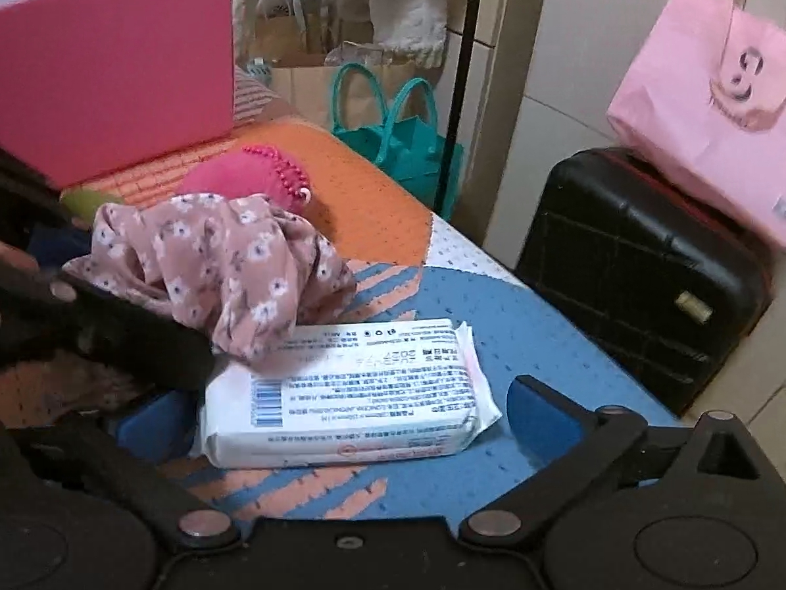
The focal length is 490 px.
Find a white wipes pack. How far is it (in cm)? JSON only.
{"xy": [350, 394], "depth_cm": 12.8}
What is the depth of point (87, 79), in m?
0.211
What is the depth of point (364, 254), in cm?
21.0
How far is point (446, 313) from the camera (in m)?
0.186
